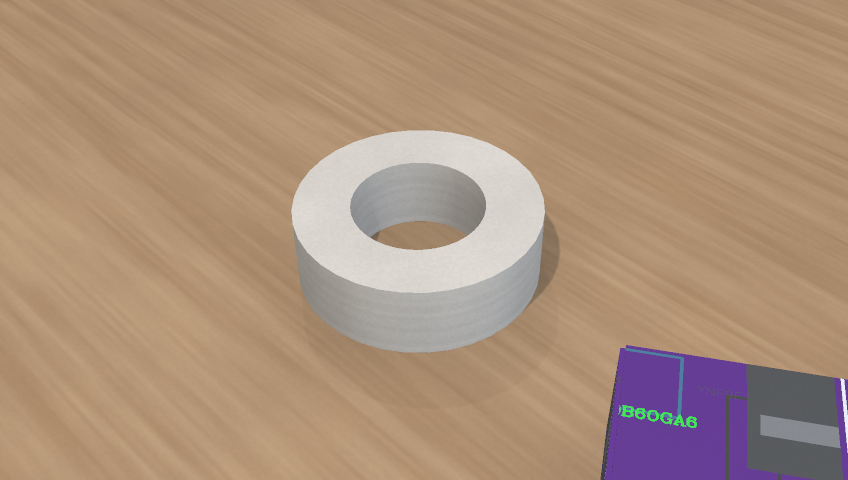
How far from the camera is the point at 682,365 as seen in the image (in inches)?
7.62

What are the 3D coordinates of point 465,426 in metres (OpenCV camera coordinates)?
(0.009, 0.039, 0.216)

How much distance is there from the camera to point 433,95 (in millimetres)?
309

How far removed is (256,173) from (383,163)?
0.151 ft

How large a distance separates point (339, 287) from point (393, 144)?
0.161ft

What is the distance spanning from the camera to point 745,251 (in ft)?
0.838

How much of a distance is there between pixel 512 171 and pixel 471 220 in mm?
17

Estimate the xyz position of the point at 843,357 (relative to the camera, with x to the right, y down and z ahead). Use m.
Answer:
(0.094, 0.026, 0.229)

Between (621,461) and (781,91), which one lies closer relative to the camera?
(621,461)

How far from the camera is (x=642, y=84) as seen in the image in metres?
0.312

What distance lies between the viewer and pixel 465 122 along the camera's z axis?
0.978ft

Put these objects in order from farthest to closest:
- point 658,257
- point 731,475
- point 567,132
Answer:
point 567,132 → point 658,257 → point 731,475

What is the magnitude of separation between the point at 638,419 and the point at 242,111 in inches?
6.55

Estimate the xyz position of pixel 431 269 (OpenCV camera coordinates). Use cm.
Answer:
(0.2, 0.6, 22.4)

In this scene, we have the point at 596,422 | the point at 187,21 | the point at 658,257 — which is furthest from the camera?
the point at 187,21

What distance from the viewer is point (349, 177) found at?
249 millimetres

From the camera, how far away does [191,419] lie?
0.715ft

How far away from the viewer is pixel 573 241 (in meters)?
0.259

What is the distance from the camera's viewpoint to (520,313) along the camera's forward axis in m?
0.240

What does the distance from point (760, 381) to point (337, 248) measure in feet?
0.308

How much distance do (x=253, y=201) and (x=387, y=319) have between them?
0.216 ft

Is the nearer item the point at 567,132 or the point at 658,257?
the point at 658,257
